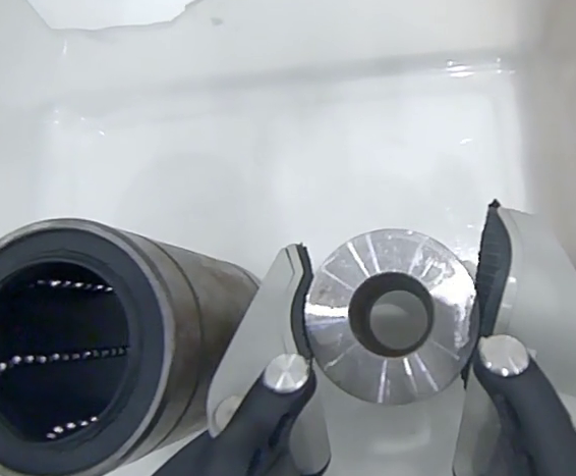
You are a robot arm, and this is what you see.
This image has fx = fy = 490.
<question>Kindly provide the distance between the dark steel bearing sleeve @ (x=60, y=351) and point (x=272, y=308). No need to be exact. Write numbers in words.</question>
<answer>Fifty millimetres</answer>
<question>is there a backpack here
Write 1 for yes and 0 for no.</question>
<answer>0</answer>
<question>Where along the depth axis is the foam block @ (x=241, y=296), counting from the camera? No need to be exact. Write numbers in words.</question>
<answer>Not in view</answer>
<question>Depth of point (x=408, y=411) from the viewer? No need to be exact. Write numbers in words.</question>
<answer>One hundred forty-nine millimetres</answer>
